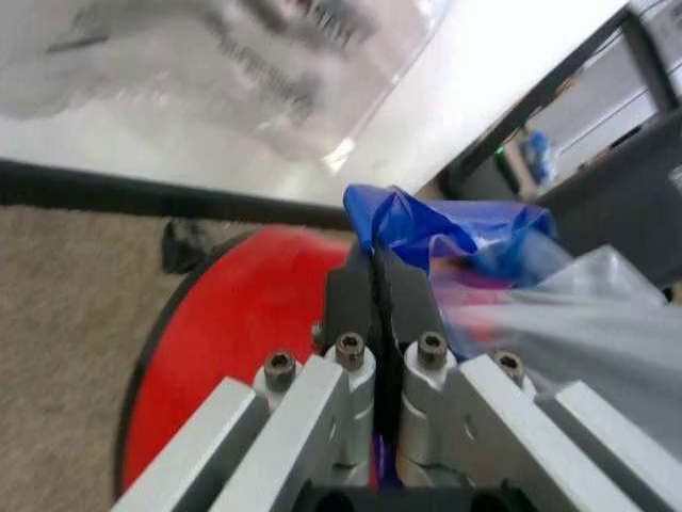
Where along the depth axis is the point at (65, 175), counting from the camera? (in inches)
~13.7 in.
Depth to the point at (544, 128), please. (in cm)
~259.7 cm.
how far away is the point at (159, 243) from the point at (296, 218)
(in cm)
~22.9 cm.
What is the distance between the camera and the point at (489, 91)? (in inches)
~20.7 in.
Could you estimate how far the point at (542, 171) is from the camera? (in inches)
~89.4 in.
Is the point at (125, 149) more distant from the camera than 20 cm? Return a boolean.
True
